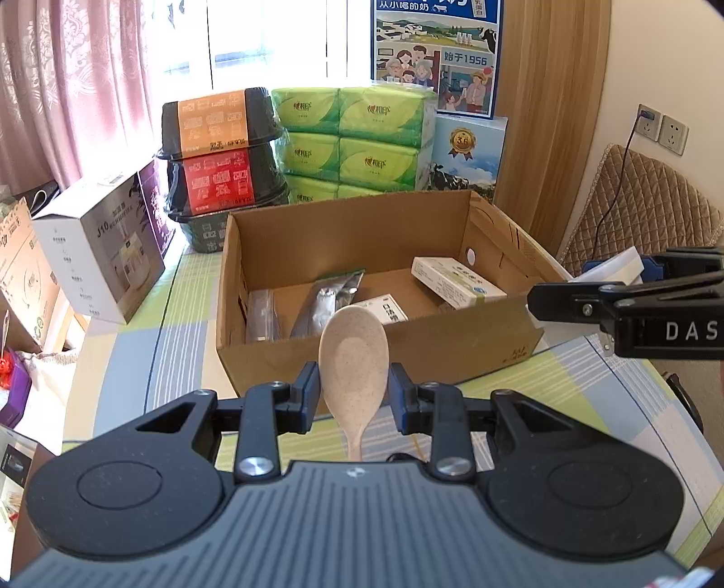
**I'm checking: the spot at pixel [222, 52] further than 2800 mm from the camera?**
no

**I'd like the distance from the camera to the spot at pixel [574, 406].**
322 mm

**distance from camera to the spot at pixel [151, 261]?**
459 mm

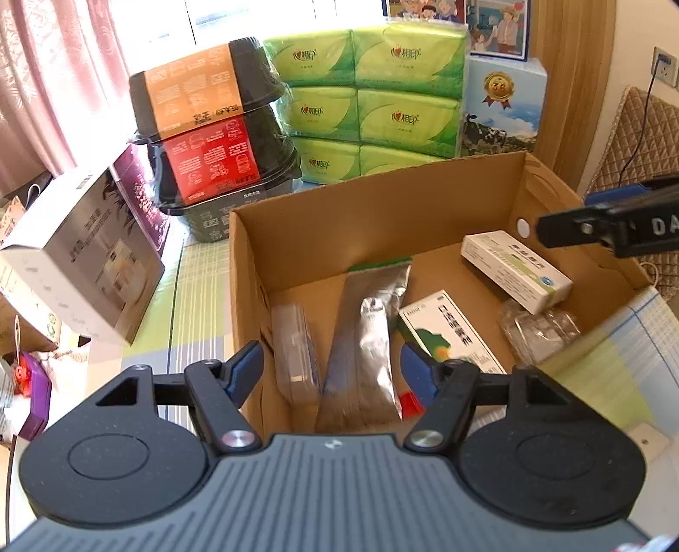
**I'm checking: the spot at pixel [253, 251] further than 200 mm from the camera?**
yes

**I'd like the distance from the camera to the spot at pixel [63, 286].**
244 mm

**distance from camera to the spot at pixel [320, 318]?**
345 mm

